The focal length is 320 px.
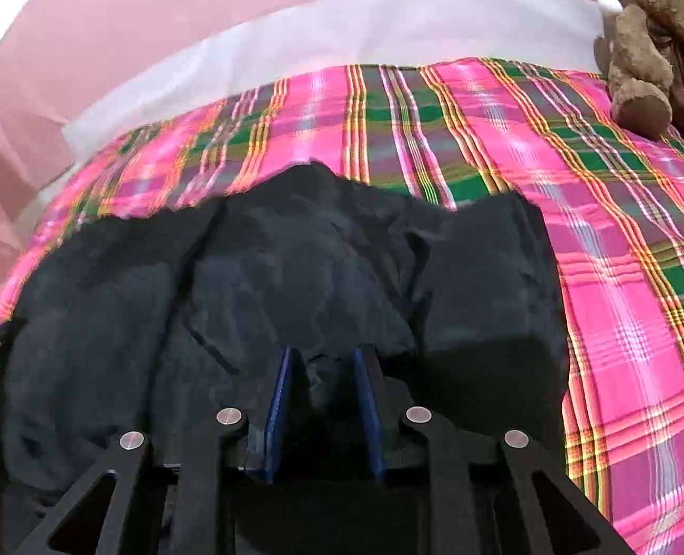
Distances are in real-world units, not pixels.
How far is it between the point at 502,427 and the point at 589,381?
108 mm

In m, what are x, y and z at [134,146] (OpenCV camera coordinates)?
(-0.446, -0.286, 0.554)

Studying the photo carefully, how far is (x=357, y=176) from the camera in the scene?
32.4 centimetres

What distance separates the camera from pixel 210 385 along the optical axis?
4.28 inches

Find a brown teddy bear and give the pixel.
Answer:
(661, 37)

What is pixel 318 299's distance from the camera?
4.85 inches

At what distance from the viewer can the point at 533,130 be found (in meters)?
0.33

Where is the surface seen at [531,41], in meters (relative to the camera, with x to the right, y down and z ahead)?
(0.383, -0.458, 0.426)

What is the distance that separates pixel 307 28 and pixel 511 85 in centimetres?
38.1

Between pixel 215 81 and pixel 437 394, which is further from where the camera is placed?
pixel 215 81

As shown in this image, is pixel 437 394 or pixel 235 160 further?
pixel 235 160

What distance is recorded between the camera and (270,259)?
13.6cm

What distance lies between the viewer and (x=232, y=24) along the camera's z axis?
464 mm

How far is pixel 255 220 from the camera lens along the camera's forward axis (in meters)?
0.16

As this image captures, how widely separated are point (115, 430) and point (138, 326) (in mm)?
47

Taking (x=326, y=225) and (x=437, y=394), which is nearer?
(x=437, y=394)

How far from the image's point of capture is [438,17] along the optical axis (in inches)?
17.09

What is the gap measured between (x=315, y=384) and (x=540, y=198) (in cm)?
25.9
